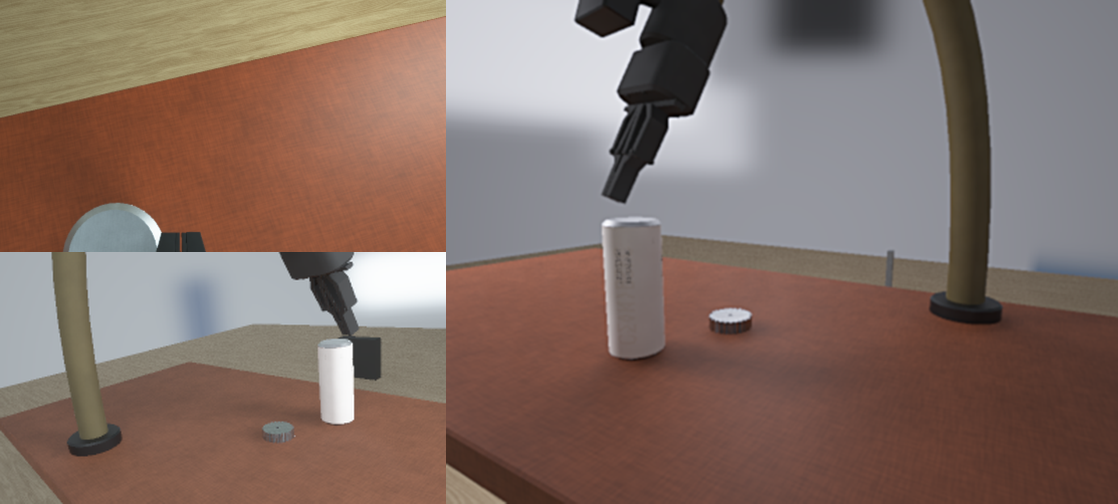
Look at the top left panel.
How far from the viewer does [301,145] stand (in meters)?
0.34

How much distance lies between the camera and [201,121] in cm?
33.1

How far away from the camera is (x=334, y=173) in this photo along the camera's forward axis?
1.107ft

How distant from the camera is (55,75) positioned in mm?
1038

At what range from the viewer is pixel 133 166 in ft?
0.99

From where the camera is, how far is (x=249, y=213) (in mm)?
308

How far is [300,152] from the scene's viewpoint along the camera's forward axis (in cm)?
33.9

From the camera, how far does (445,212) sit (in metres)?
0.34
